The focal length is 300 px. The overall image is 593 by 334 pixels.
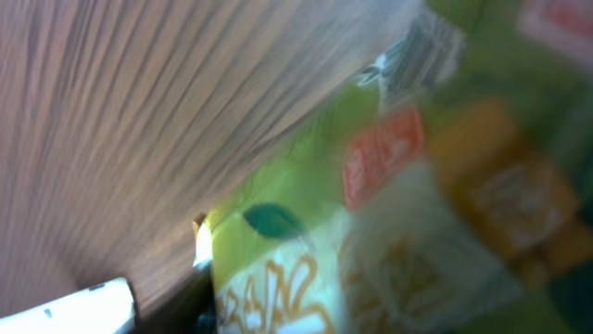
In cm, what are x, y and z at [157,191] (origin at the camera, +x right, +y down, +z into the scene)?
(-6.3, 1.2, 13.7)

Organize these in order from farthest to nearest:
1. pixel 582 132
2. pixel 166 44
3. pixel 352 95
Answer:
pixel 166 44 > pixel 352 95 > pixel 582 132

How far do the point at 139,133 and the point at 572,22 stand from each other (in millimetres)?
147

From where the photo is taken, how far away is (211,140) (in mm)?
117

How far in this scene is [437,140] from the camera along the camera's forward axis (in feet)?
0.241

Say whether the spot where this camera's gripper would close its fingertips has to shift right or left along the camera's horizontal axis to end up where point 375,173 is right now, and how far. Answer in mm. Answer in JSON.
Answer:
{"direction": "right", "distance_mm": 21}

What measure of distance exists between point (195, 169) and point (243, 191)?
0.080ft

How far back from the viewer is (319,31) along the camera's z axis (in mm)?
90

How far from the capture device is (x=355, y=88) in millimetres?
89

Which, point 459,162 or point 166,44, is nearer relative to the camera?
point 459,162

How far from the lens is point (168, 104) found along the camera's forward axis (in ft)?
0.397

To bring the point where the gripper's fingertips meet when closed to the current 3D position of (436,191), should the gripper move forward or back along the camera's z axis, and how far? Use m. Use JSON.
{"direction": "back", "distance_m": 0.023}

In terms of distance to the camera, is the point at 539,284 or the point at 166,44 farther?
the point at 166,44

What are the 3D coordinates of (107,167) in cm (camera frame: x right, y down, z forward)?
(-9.2, 0.1, 14.7)

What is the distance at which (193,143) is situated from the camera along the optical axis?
4.76 inches

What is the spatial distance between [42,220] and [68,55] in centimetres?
11.3

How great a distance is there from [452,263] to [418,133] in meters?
0.032

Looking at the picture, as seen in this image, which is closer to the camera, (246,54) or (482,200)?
(482,200)

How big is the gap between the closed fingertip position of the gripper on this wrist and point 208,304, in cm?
3.0

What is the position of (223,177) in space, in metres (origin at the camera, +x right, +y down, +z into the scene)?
(-0.028, 0.005, 0.119)

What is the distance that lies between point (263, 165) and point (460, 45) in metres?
0.070

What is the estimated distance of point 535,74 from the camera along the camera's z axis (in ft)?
0.224

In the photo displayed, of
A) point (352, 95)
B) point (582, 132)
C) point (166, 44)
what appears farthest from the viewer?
point (166, 44)

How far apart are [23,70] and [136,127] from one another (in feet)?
0.272

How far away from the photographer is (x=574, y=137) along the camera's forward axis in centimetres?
6.8

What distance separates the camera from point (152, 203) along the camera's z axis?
0.461ft

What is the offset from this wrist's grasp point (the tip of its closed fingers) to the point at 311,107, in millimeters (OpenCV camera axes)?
(6, -54, 2)
